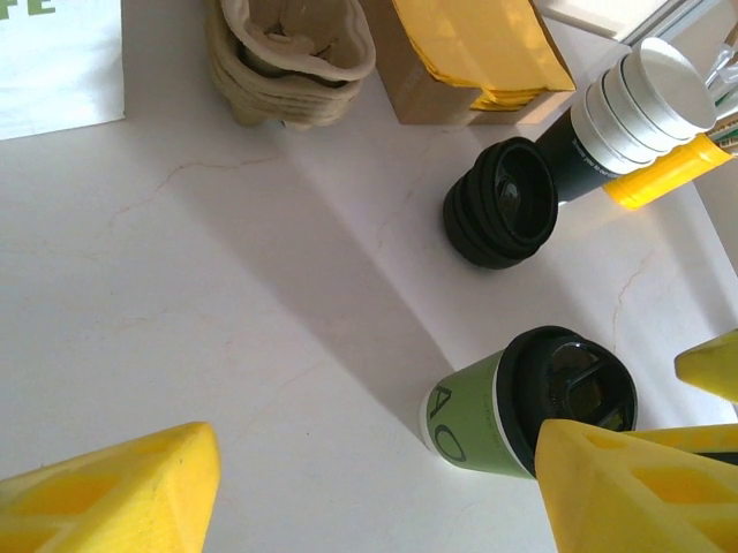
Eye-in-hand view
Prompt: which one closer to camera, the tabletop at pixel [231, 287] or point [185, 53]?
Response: tabletop at pixel [231, 287]

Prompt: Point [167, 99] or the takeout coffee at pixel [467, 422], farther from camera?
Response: point [167, 99]

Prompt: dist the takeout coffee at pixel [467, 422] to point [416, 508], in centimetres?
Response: 9.0

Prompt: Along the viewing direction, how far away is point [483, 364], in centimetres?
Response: 26.0

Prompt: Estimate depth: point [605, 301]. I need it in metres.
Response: 0.469

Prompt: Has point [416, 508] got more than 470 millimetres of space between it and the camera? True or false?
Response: False.

